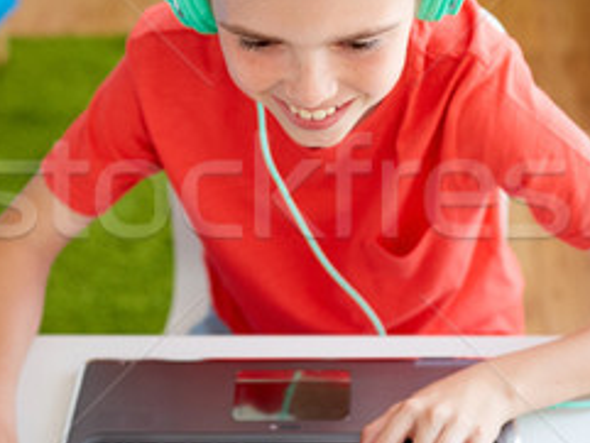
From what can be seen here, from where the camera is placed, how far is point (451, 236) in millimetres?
1105

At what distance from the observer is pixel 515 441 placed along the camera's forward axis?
0.88 m

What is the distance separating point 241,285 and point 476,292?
0.73 ft

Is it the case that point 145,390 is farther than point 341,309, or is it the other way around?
point 341,309

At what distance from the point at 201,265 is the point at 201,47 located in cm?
27

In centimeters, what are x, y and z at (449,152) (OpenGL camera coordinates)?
(13, 6, -104)

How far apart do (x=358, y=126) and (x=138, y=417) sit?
0.31m

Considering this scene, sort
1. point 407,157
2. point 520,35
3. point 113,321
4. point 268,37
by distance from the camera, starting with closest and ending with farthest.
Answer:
point 268,37 → point 407,157 → point 113,321 → point 520,35

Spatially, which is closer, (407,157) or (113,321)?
(407,157)

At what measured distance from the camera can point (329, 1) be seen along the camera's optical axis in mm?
848

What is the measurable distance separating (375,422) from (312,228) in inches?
11.0

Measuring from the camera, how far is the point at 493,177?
1.04 m

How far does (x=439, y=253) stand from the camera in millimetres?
1119

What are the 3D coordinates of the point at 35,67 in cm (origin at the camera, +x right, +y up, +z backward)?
(-53, 31, -252)

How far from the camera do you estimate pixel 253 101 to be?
3.43 ft

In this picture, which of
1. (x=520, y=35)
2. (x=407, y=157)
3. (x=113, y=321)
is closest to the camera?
(x=407, y=157)

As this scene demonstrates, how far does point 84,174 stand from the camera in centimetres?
108

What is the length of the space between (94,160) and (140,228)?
1.08 meters

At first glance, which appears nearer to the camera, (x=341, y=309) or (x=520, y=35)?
(x=341, y=309)

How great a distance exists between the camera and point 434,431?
839mm

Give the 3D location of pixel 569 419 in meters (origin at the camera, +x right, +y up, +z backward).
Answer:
(0.20, -0.14, -0.90)

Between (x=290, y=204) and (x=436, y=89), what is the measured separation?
0.16m

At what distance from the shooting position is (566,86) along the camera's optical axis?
239cm
